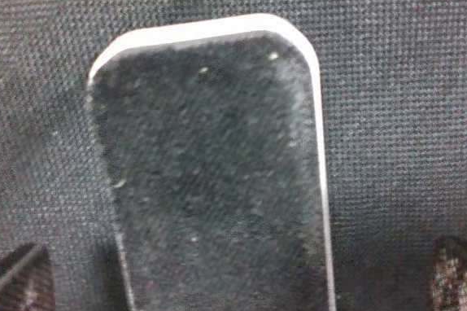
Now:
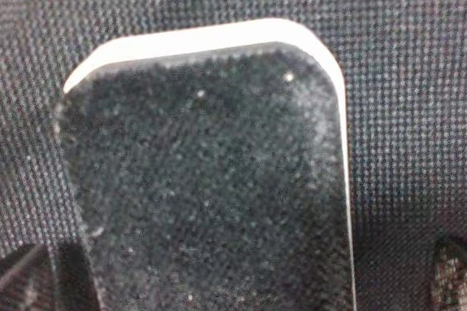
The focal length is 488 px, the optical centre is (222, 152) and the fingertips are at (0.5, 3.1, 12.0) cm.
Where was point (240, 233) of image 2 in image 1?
[234, 185]
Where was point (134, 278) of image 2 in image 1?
[148, 223]
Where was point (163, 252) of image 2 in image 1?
[172, 201]
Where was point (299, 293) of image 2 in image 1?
[282, 234]
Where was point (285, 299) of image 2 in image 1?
[270, 239]
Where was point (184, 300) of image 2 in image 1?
[189, 241]
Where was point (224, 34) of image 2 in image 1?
[222, 25]
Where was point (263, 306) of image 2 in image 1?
[253, 245]
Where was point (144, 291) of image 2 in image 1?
[156, 234]
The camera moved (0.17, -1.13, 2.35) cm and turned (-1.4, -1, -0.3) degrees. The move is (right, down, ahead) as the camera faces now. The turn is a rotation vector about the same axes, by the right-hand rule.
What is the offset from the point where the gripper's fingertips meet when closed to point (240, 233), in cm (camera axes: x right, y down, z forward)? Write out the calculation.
Same point in image 1: (234, 185)
Lens distortion: small
Without the rotation = (234, 185) rotated by (1.4, 1, 0.3) degrees = (242, 173)
Disparity in y = 173 - 233 = -60 px
Pixels from centre = 173 - 152 = 21 px
Depth = (focal length * move down - pixels from centre * move ahead) / disparity = (488 * (-1.13) - 21 * 2.35) / (-60) = (-551.44 - 49.35) / (-60) = -600.79 / (-60) = 10.0 cm
Right of the camera = (x - centre x) * depth / focal length = (240 - 222) * 10.0 / 488 = 0.4 cm
Down from the camera = (y - centre y) * depth / focal length = (233 - 152) * 10.0 / 488 = 1.7 cm
Offset = (right, down, depth) - fingertips = (0.4, 1.7, 10.0) - (0.5, 3.1, 12.0) = (-0.1, -1.4, -2.0) cm
If I closed now, would that point be between the fingertips? no
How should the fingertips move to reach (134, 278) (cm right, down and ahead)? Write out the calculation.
Same point in image 1: (148, 223)
Lens distortion: small
Without the rotation = (148, 223) rotated by (1.4, 1, 0.3) degrees = (157, 210)
Disparity in y = 210 - 278 = -68 px
Pixels from centre = 210 - 152 = 58 px
Depth = (focal length * move down - pixels from centre * move ahead) / disparity = (488 * (-1.13) - 58 * 2.35) / (-68) = (-551.44 - 136.3) / (-68) = -687.74 / (-68) = 10.1 cm
Right of the camera = (x - centre x) * depth / focal length = (134 - 222) * 10.1 / 488 = -1.8 cm
Down from the camera = (y - centre y) * depth / focal length = (278 - 152) * 10.1 / 488 = 2.6 cm
Offset = (right, down, depth) - fingertips = (-1.8, 2.6, 10.1) - (0.5, 3.1, 12.0) = (-2.3, -0.5, -1.9) cm
If I closed now, would that point be between the fingertips? maybe
